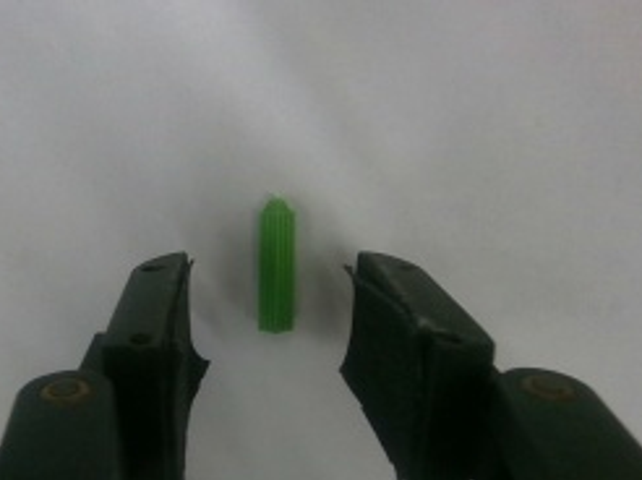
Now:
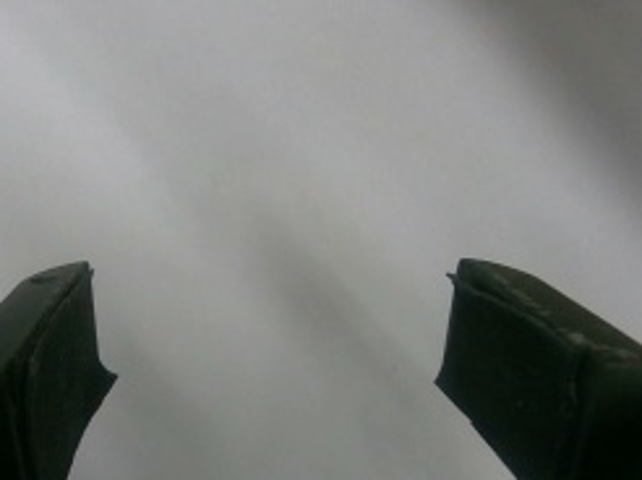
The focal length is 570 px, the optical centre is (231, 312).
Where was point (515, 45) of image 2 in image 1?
out of view
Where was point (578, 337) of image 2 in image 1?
on the gripper
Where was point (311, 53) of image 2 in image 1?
out of view
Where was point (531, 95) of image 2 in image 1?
out of view
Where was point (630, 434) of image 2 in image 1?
on the gripper
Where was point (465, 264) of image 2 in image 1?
on the gripper
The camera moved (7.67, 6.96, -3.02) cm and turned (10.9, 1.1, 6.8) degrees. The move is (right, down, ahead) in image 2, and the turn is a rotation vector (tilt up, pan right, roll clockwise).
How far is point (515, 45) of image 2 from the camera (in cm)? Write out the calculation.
Match in image 1: out of view, so can't triangulate
Depth by eye ≈ 14.2 cm
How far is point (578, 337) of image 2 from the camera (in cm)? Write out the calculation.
Match in image 1: it moves with the camera, so can't triangulate
Depth by eye ≈ 7.4 cm
